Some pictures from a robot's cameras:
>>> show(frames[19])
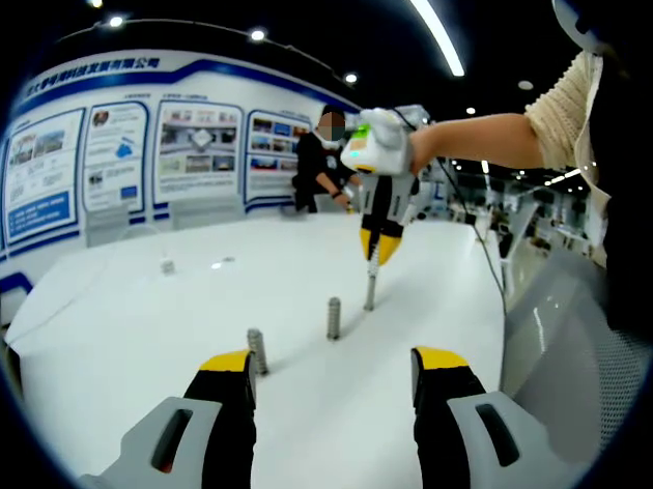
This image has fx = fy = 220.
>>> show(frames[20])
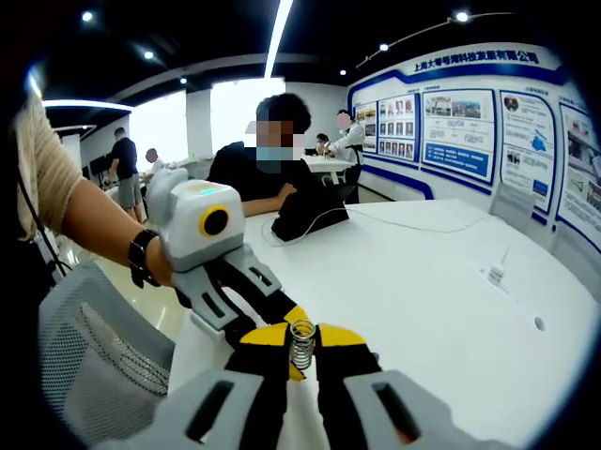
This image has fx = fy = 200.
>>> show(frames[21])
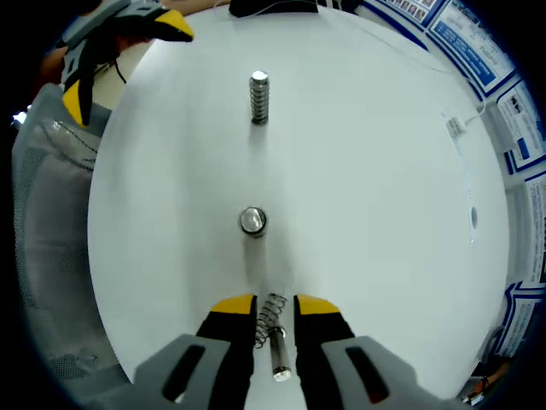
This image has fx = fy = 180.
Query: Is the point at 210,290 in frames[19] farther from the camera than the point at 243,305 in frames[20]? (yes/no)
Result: yes
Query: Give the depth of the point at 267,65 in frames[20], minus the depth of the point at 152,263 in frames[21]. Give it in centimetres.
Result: 258 cm
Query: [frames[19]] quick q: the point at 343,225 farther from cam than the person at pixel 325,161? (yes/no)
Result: no
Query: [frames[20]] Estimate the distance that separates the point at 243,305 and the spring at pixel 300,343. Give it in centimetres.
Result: approximately 19 cm
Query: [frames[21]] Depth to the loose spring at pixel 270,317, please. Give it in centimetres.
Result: approximately 13 cm
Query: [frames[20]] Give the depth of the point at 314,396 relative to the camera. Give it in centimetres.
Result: approximately 15 cm
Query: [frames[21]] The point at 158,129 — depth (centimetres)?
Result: approximately 15 cm
